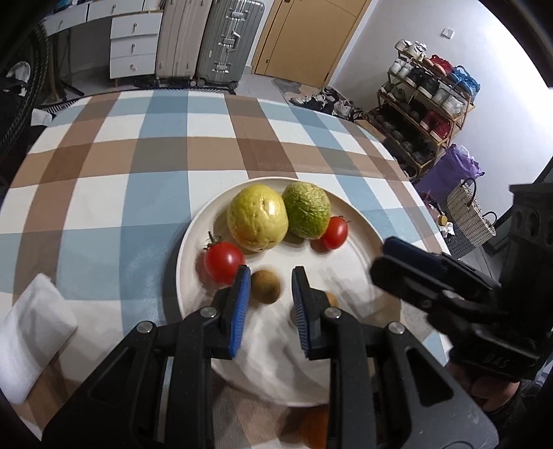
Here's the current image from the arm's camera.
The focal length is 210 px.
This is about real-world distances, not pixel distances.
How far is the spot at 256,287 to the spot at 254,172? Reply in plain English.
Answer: Approximately 14.4 cm.
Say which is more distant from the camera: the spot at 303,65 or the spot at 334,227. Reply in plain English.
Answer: Looks like the spot at 303,65.
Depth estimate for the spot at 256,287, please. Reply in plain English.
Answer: 13.5 cm.
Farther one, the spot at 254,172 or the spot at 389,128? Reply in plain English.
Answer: Farther: the spot at 389,128
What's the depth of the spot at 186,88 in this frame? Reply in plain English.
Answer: Maybe 120.8 cm.
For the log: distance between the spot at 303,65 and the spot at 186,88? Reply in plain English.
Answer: Roughly 133.2 cm in a straight line.
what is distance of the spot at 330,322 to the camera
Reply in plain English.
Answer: It's roughly 7.3 cm from the lens.
